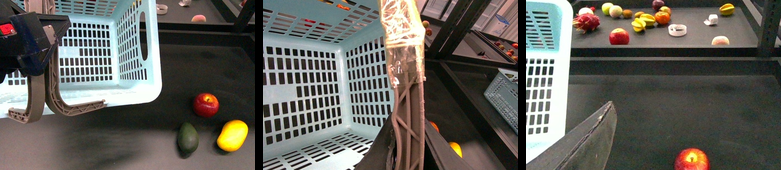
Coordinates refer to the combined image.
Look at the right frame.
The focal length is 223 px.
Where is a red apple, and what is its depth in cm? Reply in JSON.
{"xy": [692, 166], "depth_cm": 45.8}
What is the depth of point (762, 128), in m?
0.624
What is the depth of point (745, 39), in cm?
109.8
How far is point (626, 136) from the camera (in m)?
0.605
